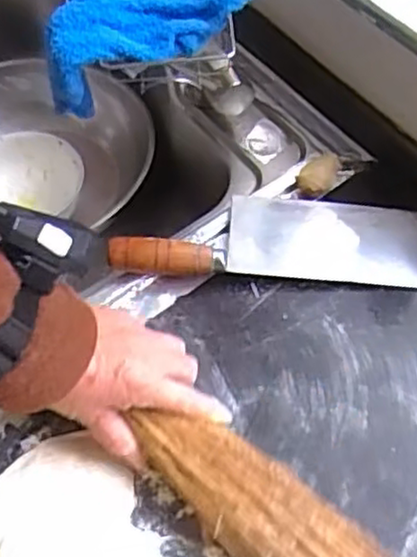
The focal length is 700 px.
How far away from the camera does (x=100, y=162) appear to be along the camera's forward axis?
3.148ft

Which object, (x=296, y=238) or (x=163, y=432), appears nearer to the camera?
(x=163, y=432)

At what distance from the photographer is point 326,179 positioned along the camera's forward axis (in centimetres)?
66.6

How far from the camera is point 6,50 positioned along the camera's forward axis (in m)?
0.96

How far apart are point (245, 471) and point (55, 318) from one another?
6.64 inches

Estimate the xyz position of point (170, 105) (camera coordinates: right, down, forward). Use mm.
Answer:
(-44, -197, 794)

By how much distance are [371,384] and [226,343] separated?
0.13 metres

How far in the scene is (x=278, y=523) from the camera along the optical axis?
488 mm

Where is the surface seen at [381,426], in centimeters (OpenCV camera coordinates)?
(14.0, 11.8, 57.2)

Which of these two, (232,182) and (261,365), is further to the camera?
(232,182)

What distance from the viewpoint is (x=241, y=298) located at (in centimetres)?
63.5

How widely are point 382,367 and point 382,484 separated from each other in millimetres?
94

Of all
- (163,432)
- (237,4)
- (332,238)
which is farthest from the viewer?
(332,238)

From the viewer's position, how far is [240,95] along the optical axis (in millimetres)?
705

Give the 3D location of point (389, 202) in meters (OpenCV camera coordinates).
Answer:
(0.181, -0.076, 0.687)

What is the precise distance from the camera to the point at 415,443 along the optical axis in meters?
0.56

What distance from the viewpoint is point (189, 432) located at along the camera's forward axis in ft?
1.71

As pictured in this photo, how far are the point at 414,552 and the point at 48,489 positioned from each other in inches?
10.67

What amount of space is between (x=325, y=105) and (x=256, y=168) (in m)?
0.10

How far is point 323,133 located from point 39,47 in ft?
1.47

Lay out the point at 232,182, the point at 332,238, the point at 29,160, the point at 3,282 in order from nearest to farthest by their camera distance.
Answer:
the point at 3,282 → the point at 332,238 → the point at 232,182 → the point at 29,160

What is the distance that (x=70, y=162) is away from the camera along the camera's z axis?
34.93 inches

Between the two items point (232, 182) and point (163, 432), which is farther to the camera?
point (232, 182)
